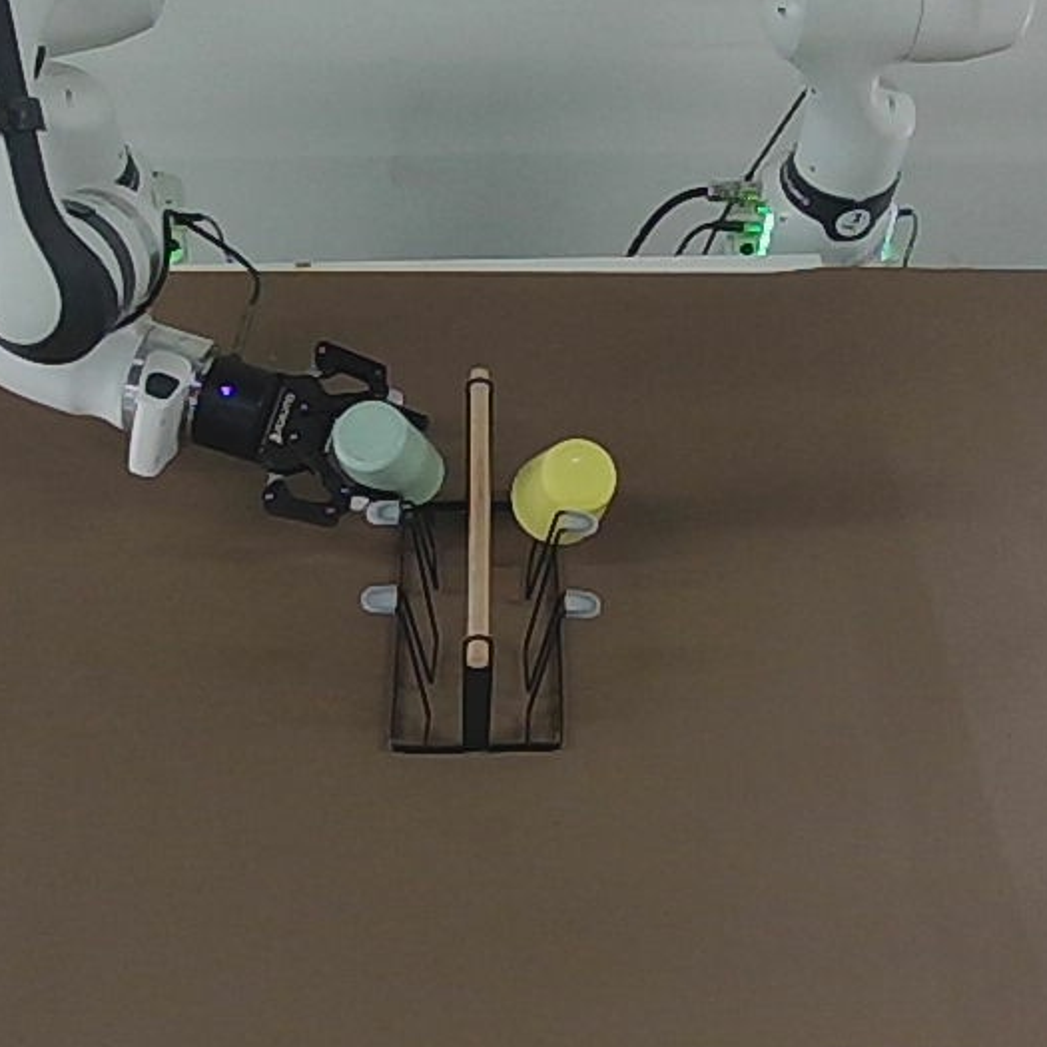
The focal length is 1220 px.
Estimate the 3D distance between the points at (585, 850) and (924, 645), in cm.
33.5
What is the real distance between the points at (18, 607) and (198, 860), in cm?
27.5
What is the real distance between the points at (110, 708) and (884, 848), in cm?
59.9
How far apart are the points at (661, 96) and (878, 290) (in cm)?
71.8
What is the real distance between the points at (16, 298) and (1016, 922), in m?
0.81
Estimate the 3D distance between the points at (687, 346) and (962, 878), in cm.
54.8
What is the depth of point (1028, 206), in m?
2.03
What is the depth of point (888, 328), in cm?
120.7
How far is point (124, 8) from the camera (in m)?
1.12
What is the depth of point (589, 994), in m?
0.84
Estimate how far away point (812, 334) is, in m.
1.21
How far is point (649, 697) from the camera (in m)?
0.98
